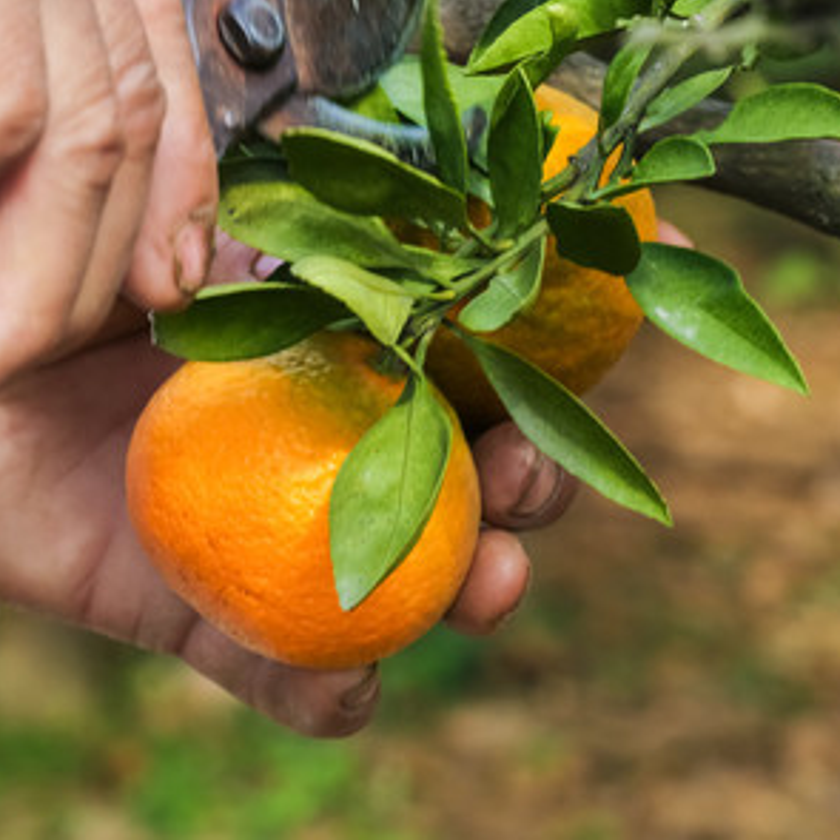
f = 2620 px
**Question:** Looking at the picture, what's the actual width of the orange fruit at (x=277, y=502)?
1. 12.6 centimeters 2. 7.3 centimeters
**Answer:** 2

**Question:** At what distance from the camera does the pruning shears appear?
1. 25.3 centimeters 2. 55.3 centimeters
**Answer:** 2

